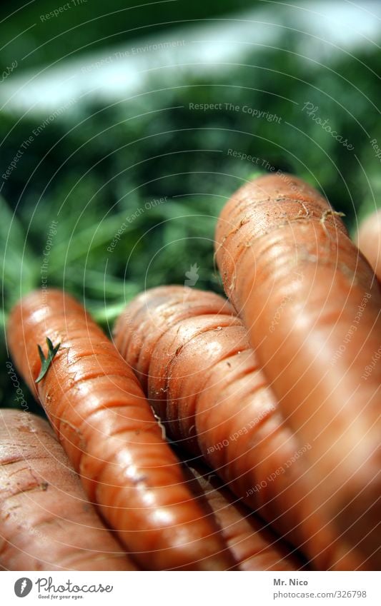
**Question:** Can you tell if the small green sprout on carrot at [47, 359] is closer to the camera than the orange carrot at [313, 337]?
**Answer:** No

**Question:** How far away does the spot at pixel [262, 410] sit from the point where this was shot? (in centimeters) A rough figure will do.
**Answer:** Estimated at 24 cm.

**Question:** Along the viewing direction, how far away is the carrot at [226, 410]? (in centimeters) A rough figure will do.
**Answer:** It's about 24 cm away.

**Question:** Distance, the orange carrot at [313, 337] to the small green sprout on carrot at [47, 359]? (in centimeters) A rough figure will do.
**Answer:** Looks like 9 cm.

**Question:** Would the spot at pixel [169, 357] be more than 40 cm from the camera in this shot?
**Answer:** No

